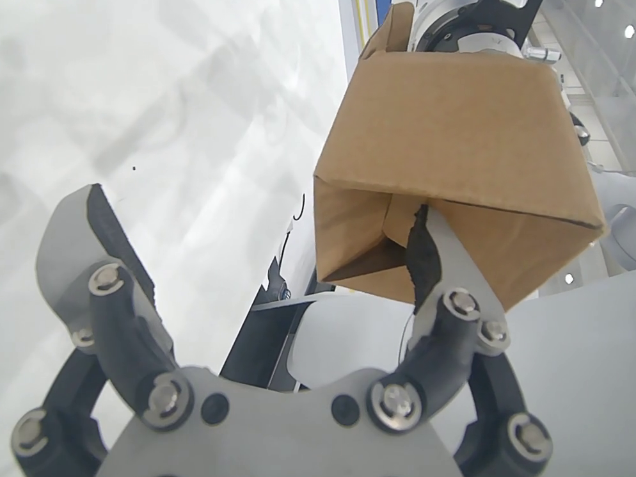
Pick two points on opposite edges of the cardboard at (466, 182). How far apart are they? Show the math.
Physical size ~ 8.4 cm
Opposite edges: (332, 128), (599, 236)
Size in pixels = sqrt((599 - 332)**2 + (236 - 128)**2) = 288 px
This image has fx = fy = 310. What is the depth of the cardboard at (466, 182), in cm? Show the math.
Depth = focal length * physical size / size in pixels = 310 * 8.4 / 288 = 9.0 cm
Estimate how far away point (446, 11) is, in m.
0.209
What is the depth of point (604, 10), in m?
4.290
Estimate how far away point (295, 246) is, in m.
1.847
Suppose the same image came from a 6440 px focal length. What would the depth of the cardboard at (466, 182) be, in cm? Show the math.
Depth = focal length * physical size / size in pixels = 6440 * 8.4 / 288 = 187.8 cm
